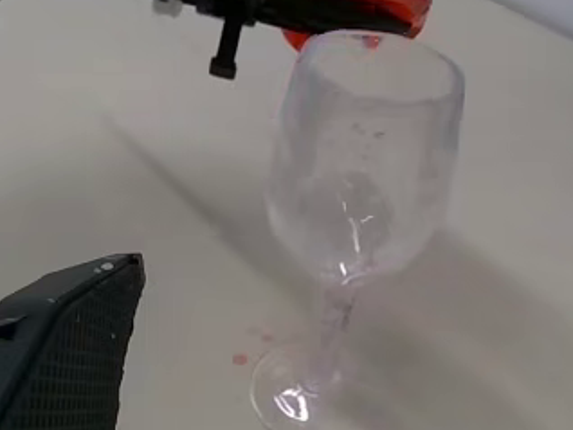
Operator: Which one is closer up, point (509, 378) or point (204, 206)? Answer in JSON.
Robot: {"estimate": "point (509, 378)"}
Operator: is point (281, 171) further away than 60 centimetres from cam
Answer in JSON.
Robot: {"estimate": false}
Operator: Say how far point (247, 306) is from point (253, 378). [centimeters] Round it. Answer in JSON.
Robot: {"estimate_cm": 5}
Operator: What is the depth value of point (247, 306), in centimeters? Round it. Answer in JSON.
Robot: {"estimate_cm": 38}
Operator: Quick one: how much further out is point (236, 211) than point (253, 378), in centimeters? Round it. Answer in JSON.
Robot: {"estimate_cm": 11}
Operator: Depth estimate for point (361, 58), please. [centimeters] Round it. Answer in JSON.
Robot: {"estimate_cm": 25}
